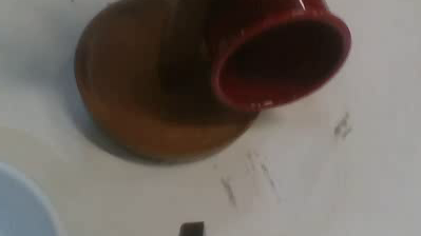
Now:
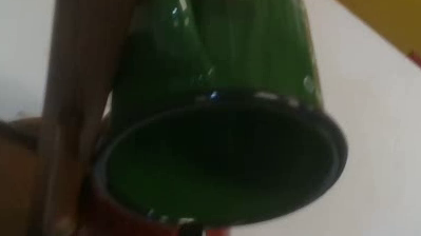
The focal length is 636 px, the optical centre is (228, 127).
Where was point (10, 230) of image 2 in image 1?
[147, 83]
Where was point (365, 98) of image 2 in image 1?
out of view
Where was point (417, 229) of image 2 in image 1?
out of view
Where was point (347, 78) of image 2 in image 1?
out of view
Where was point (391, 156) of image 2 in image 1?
out of view
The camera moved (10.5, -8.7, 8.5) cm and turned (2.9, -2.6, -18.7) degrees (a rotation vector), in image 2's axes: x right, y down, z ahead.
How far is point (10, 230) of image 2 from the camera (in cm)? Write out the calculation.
In image 1: (147, 83)
Lens distortion: small
Without the rotation = (147, 83) rotated by (-2.9, 2.6, 18.7) degrees = (189, 96)
Disparity in x = 189 − 10 = 179 px
Pixels from centre = 189 − 228 = -39 px
Depth = (focal length × move right − pixels from centre × move ahead) / disparity = (636 × 10.5 − (-39) × 8.5) / 179 = (6678 − (-331.5)) / 179 = 7009.5 / 179 = 39.2 cm
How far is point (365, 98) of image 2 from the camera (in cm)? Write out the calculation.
In image 1: out of view, so can't triangulate
Estimated depth ≈ 54.2 cm
